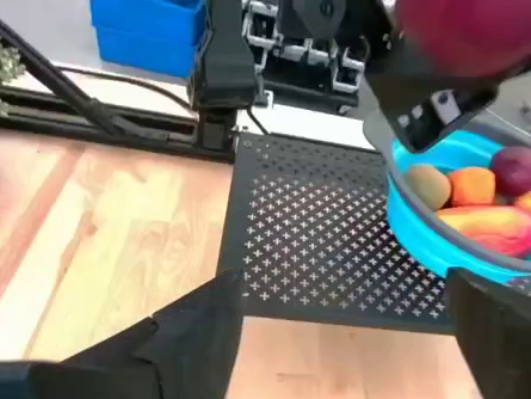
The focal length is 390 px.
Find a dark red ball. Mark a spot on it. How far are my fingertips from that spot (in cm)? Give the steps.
Where the fingertips would meet: pixel (343, 281), depth ≈ 10.9 cm
Dark red ball: pixel (519, 170), depth ≈ 34.7 cm
Ahead = object depth - fingertip depth = 34.7 - 10.9 = 23.8 cm
Right of the fingertips ≈ 18.4 cm
Down from the fingertips ≈ -6.0 cm
Distance = √(ahead² + right² + down²) = √(23.8² + 18.4² + (-6.0)²) = 30.7 cm
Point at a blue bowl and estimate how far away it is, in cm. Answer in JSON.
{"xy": [483, 258], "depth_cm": 27.9}
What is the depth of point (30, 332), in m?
0.366
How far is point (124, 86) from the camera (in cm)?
64.5
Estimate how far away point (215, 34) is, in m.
0.473
